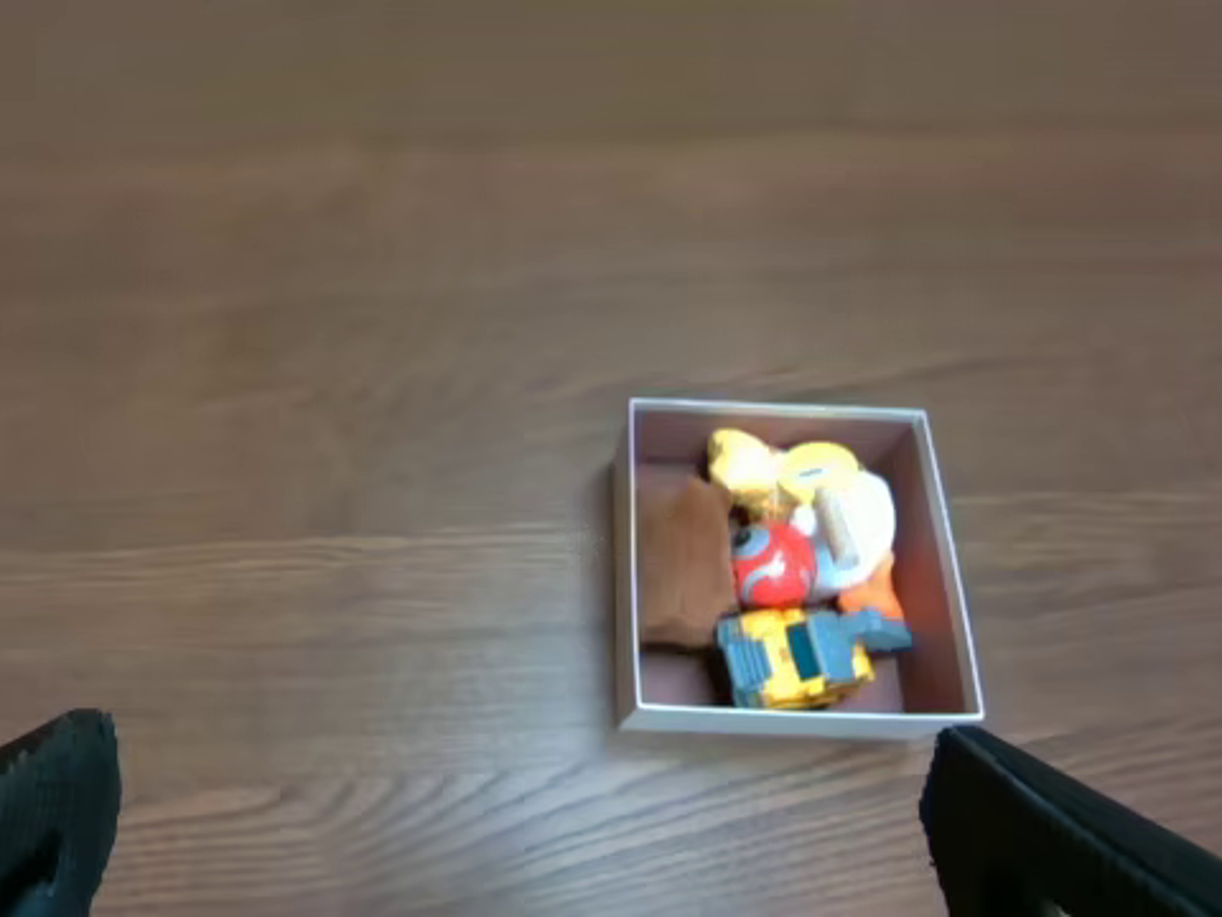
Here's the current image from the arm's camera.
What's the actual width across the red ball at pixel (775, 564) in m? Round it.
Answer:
0.05
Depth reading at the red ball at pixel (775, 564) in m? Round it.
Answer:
0.50
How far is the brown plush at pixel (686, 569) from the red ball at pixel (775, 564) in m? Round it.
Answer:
0.06
